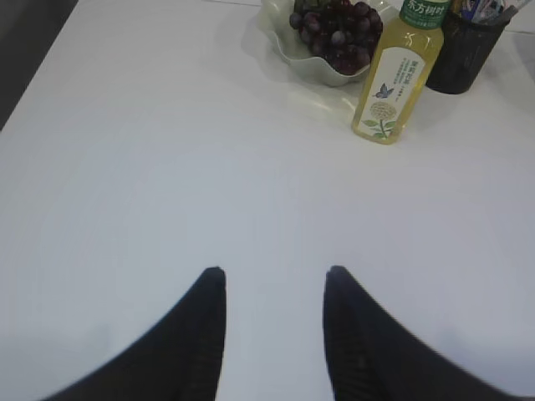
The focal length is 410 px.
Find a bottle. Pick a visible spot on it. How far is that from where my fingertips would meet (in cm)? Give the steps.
Where the fingertips would meet: pixel (275, 295), depth: about 12.0 cm
Bottle: pixel (411, 41), depth: about 40.0 cm
Forward = object depth - fingertip depth = 40.0 - 12.0 = 28.0 cm
Right of the fingertips: about 13.7 cm
Down from the fingertips: about -17.2 cm
Total distance = sqrt(forward^2 + right^2 + down^2) = sqrt(28.0^2 + 13.7^2 + (-17.2)^2) = 35.6 cm
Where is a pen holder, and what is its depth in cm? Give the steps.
Pixel: (469, 41)
Edges: (456, 93), (475, 23)
Apparent size = sqrt((475 - 456)^2 + (93 - 23)^2) = 73 px
True size: about 9.6 cm
Depth = focal length * true size / apparent size = 410 * 9.6 / 73 = 53.9 cm
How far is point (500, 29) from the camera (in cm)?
51.5
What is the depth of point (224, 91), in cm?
53.0
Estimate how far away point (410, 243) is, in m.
0.407
